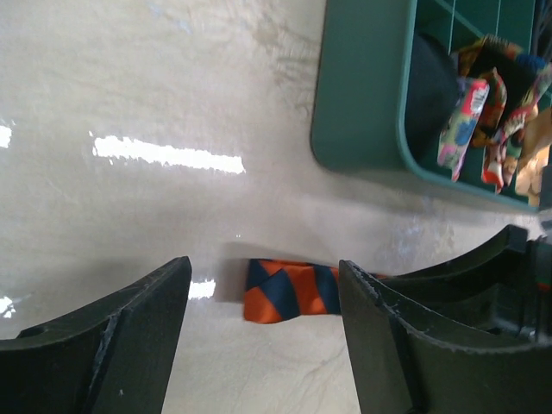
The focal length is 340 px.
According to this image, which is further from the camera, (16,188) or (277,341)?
(277,341)

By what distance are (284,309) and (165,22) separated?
0.175m

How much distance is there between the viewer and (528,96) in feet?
0.711

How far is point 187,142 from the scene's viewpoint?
0.631ft

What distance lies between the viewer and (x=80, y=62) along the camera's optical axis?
0.528 feet

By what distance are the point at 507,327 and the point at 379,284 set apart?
0.282 feet

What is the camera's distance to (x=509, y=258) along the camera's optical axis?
0.182 metres

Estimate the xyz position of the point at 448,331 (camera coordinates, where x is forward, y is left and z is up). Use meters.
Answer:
(0.072, -0.036, -0.027)

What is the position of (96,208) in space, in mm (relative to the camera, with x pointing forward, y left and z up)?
(168, 93, 1)

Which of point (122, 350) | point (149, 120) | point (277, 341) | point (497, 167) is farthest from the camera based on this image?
point (497, 167)

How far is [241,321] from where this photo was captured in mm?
217

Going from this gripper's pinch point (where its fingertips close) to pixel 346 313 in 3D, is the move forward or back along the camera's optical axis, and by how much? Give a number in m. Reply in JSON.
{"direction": "back", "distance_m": 0.018}

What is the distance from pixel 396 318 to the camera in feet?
0.270

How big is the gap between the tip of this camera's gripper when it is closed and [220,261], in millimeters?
66

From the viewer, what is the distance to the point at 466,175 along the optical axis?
0.256 meters

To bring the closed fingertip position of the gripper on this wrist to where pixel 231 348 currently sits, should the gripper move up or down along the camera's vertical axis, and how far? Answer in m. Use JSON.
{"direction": "down", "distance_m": 0.064}

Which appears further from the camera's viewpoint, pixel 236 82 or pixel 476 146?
pixel 476 146

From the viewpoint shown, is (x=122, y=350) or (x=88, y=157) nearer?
(x=122, y=350)

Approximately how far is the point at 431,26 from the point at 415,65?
4.6cm

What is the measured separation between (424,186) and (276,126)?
0.360 feet

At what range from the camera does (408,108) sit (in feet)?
0.666

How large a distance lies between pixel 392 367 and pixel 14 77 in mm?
187

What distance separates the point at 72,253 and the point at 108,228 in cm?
2.0

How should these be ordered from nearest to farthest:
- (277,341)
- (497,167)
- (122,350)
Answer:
(122,350), (277,341), (497,167)

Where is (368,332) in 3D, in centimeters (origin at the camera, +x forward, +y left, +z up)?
(9.9, -2.6, -3.6)

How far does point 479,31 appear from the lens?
0.241 meters

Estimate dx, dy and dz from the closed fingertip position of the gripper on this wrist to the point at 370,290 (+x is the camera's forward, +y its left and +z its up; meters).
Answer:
(-0.045, -0.036, 0.000)
